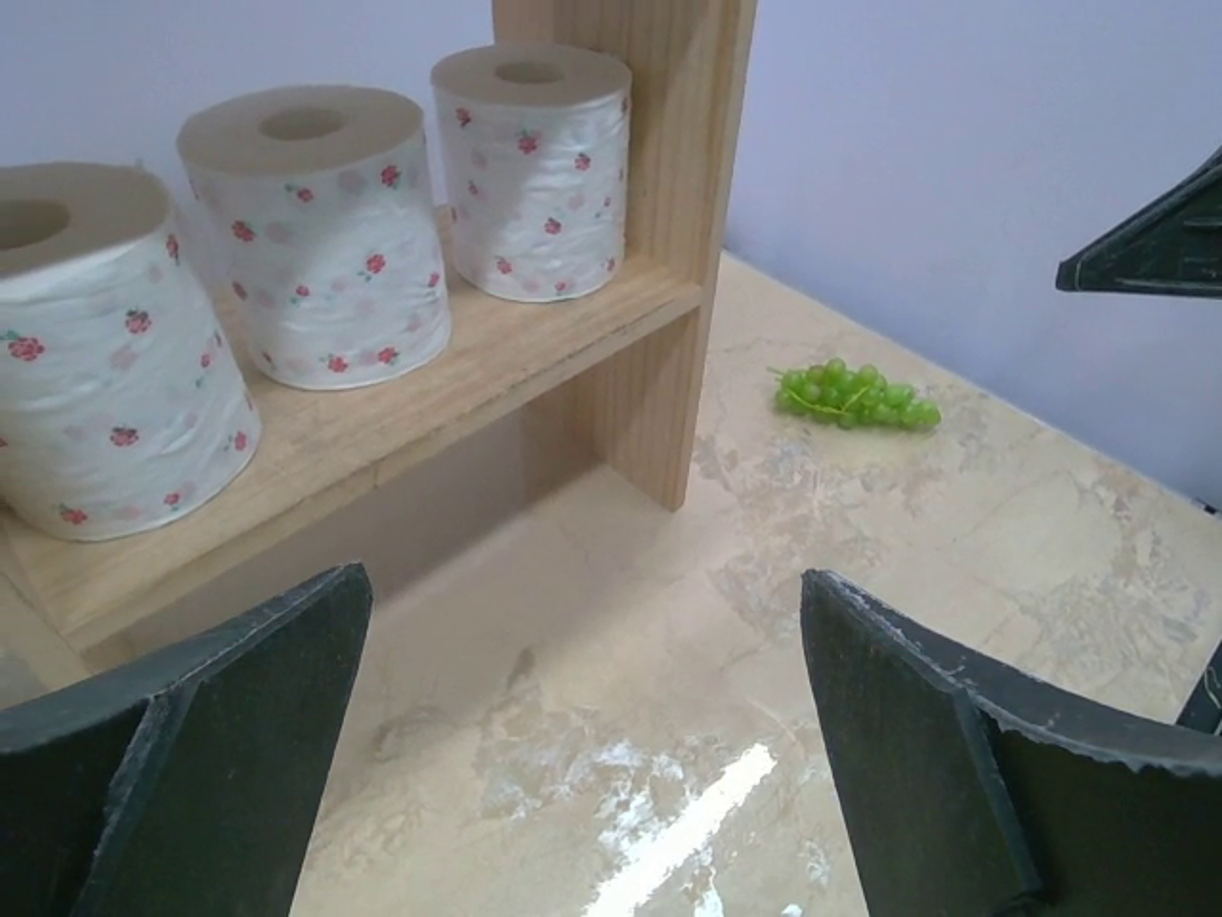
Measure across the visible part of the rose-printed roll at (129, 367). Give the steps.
Actual size: about 14.7 cm
Edge pixels: (129, 169), (129, 532)
Size in the image = 532 - 169 = 363 px
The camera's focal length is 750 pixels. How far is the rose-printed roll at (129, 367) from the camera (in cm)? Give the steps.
Depth = focal length * actual size / size in the image = 750 * 14.7 / 363 = 30.4 cm
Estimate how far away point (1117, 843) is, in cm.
5.7
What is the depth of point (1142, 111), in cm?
59.3
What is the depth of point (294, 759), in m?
0.113
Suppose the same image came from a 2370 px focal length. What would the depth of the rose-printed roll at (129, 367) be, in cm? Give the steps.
Depth = focal length * actual size / size in the image = 2370 * 14.7 / 363 = 96.0 cm
